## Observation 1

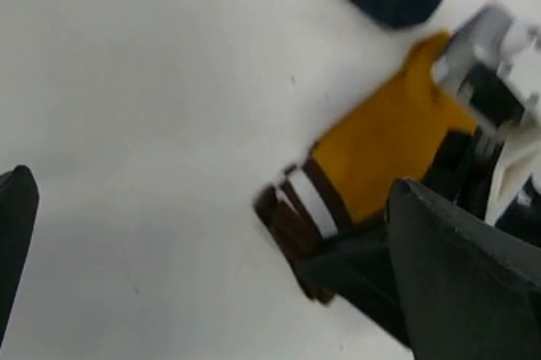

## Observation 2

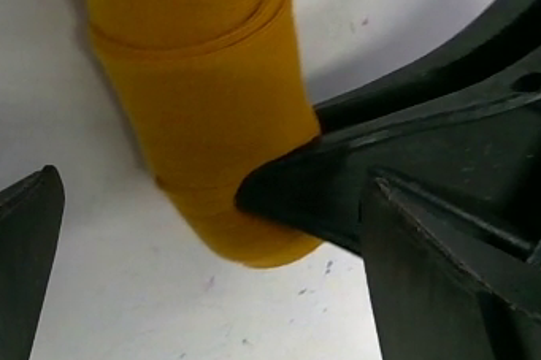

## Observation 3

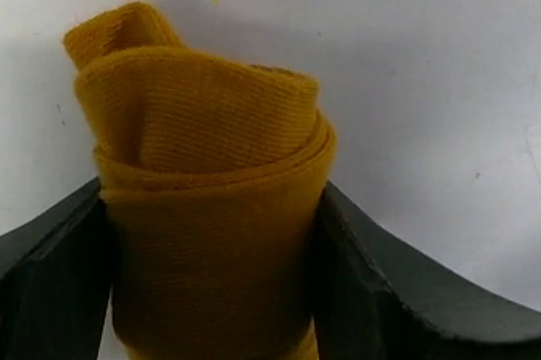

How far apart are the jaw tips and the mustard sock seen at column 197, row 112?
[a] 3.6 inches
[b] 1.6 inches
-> [b] 1.6 inches
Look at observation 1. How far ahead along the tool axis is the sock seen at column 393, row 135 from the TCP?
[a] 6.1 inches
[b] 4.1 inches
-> [a] 6.1 inches
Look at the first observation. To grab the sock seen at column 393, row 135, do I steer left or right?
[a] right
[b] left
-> [a] right
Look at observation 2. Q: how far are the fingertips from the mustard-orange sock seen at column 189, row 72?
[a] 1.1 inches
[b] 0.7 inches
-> [a] 1.1 inches
